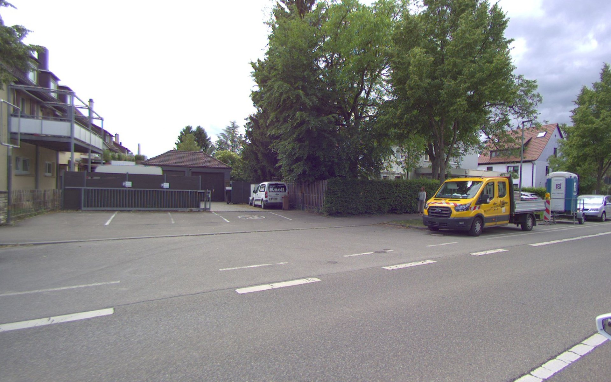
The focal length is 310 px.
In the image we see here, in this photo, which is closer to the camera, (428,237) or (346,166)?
(428,237)

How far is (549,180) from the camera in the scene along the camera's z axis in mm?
17653

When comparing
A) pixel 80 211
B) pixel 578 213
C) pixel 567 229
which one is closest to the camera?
pixel 567 229

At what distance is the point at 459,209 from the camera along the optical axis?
37.0ft

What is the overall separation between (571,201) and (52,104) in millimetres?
32192

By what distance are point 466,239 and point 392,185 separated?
9235 millimetres

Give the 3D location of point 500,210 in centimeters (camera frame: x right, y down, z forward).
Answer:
(762, 67, 1241)

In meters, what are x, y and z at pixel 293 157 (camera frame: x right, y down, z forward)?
(-0.95, -2.25, 20.33)

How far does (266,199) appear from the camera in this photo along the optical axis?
20.6 meters

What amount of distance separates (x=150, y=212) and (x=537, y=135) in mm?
59033

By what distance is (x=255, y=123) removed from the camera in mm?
28050

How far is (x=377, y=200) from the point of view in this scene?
18.8 meters

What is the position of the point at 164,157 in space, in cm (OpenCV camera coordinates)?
(-1386, -332, 3034)

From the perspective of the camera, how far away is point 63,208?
15.4 meters

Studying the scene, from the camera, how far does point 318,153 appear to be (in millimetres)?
17414

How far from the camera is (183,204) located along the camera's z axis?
17.5 meters

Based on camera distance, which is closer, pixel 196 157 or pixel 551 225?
pixel 551 225

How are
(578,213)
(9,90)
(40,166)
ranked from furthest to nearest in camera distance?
(40,166) > (578,213) > (9,90)

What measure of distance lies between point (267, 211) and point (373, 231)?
795cm

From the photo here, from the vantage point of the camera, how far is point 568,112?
28.7 meters

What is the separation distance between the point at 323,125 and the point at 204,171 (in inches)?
718

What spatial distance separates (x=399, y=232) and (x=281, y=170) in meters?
13.6
